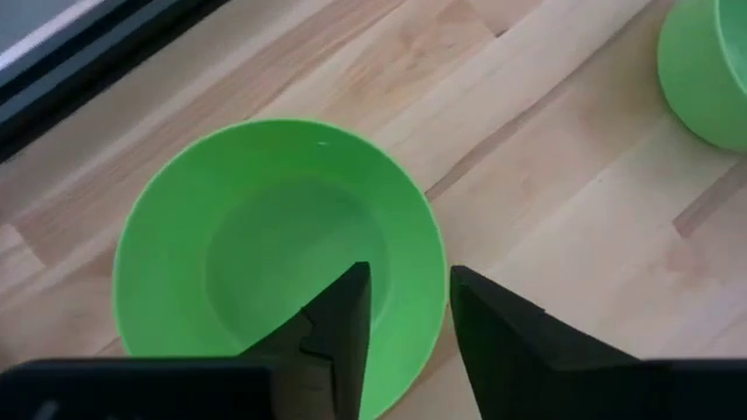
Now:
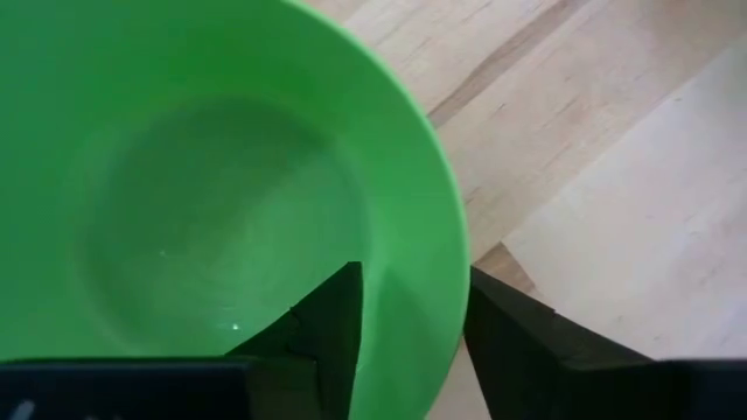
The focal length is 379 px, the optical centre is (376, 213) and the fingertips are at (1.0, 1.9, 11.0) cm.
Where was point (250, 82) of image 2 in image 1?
[316, 172]
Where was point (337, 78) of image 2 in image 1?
[369, 172]
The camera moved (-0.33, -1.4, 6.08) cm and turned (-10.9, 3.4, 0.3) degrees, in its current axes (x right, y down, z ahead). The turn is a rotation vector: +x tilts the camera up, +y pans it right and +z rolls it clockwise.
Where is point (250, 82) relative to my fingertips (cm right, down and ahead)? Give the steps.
In image 1: (316, 172)
Lens distortion: small
With the camera's turn undone = (316, 172) rotated by (10.9, -3.4, -0.3) degrees = (289, 96)
Shift in x = 289 - 250 = 39 px
Pixels from centre = 289 - 376 = -87 px
Depth = (focal length * move right - pixels from centre * move ahead) / shift = (379 * (-0.33) - (-87) * 6.08) / 39 = (-125.07 - (-528.96)) / 39 = 403.89 / 39 = 10.4 cm
Right of the camera = (x - centre x) * depth / focal length = (250 - 376) * 10.4 / 379 = -3.5 cm
Down from the camera = (y - centre y) * depth / focal length = (82 - 213) * 10.4 / 379 = -3.6 cm
From the fingertips = (right, down, depth) - fingertips = (-3.5, -3.6, 10.4) - (1.0, 1.9, 11.0) = (-4.5, -5.5, -0.6) cm
Is that point where the fingertips would close? no
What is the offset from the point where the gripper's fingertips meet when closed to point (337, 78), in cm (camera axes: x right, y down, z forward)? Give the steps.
In image 1: (369, 172)
Lens distortion: small, but the shift is too small to rely on once the turn is undone
Estimated depth ≈ 9.2 cm
Right of the camera = (x - centre x) * depth / focal length = (337 - 376) * 9.2 / 379 = -0.9 cm
Down from the camera = (y - centre y) * depth / focal length = (78 - 213) * 9.2 / 379 = -3.3 cm
From the fingertips = (right, down, depth) - fingertips = (-0.9, -3.3, 9.2) - (1.0, 1.9, 11.0) = (-1.9, -5.2, -1.8) cm
Is that point where the fingertips would close? no
